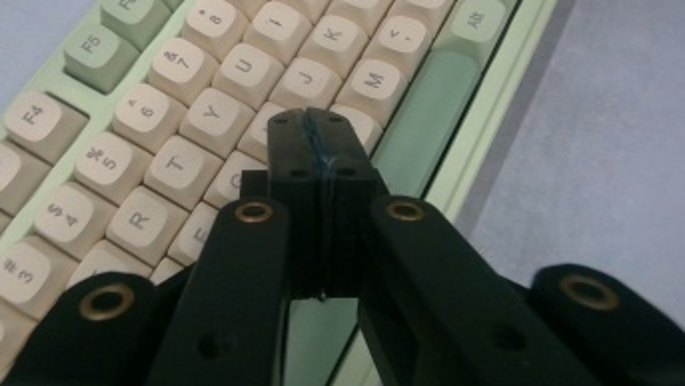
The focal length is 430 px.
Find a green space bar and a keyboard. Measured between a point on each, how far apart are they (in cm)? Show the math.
Green space bar: at (418, 135), depth ≈ 12.6 cm
Keyboard: at (380, 29), depth ≈ 14.0 cm
Difference in the image plane ≈ 3.6 cm
Depth difference = 14.0 − 12.6 = 1.4 cm
Total distance = √(difference in the image plane² + depth difference²) = √(3.6² + 1.4²) = 3.9 cm
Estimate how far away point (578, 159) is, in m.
0.146
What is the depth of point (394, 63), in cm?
13.5
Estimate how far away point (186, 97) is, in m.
0.135
